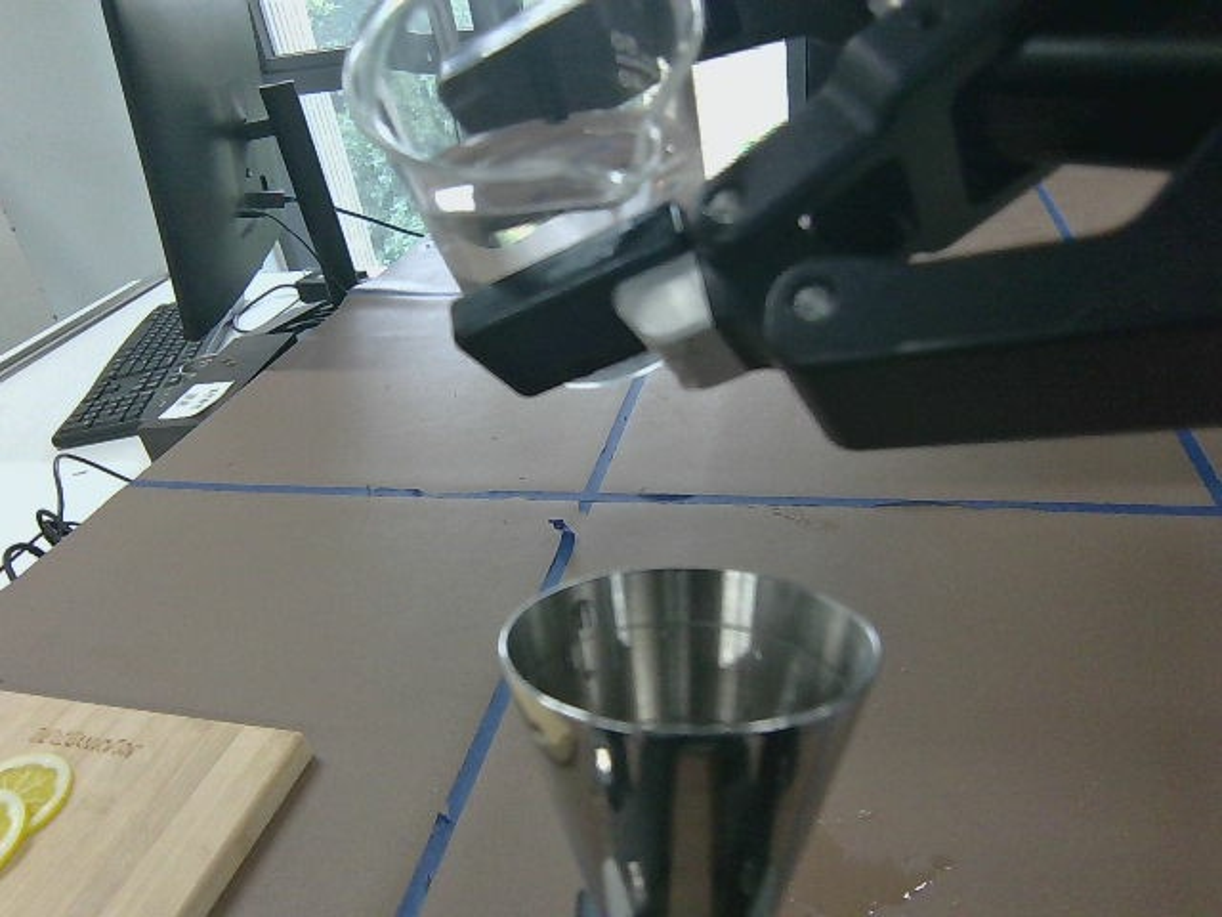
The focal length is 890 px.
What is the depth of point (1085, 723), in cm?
41.4
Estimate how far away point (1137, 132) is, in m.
0.109
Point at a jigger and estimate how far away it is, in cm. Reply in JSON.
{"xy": [707, 746], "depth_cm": 15.8}
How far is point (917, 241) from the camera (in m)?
0.123
